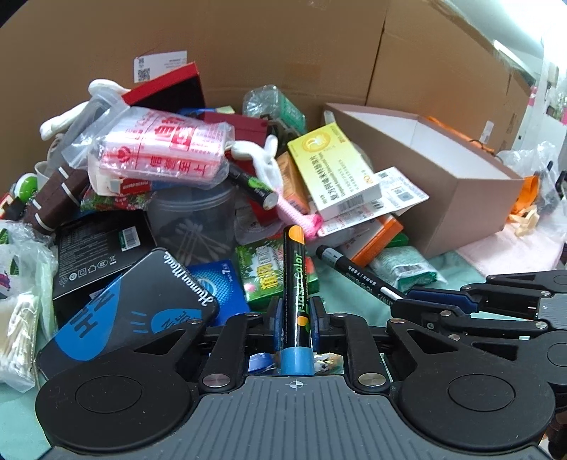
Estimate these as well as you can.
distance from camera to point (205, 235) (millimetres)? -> 227 millimetres.
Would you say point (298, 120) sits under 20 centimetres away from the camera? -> Nope.
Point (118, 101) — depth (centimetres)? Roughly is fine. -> 19 centimetres.
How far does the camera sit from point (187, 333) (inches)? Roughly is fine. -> 3 inches.
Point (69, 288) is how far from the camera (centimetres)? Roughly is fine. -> 14 centimetres.
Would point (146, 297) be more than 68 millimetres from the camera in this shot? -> Yep.
